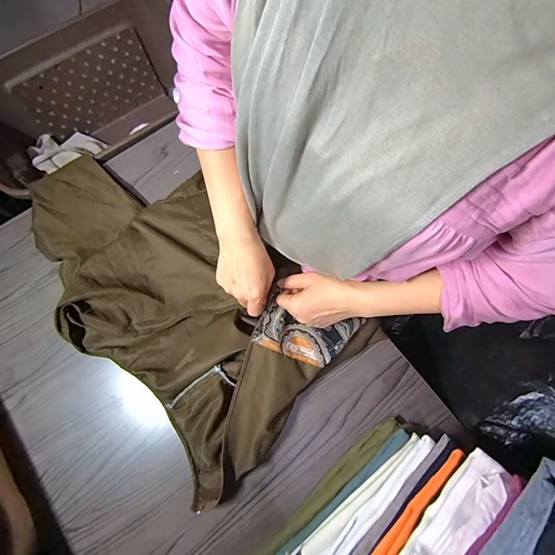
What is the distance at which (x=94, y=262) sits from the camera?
1.747ft

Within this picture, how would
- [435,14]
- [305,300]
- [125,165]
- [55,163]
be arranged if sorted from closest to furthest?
[435,14] → [305,300] → [125,165] → [55,163]

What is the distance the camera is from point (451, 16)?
5.63 inches

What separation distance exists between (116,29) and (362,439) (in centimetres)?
108.0

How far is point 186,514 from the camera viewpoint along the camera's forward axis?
46.7 cm

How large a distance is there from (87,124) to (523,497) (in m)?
1.186

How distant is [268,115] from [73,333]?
492 millimetres

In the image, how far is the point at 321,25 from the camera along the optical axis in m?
0.166

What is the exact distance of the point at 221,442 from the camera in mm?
466

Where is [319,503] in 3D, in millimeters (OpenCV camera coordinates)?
(60, 323, 447)

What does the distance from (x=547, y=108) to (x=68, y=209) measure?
0.673 metres

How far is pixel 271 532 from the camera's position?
0.449 meters

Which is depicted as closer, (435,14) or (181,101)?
(435,14)

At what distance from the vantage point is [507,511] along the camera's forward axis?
0.271 m

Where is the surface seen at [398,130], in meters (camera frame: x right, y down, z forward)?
(0.072, -0.088, 0.187)

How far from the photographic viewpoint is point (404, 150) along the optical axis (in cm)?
18.8

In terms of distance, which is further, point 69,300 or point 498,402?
point 69,300

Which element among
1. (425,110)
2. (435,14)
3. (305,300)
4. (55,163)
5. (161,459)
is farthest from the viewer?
(55,163)

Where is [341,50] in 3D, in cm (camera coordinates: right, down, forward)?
(3.5, -12.6, 17.3)

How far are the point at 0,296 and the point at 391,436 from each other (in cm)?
70.0

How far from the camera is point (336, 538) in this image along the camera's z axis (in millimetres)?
393

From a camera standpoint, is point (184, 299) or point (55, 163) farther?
point (55, 163)

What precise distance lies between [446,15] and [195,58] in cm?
25.5
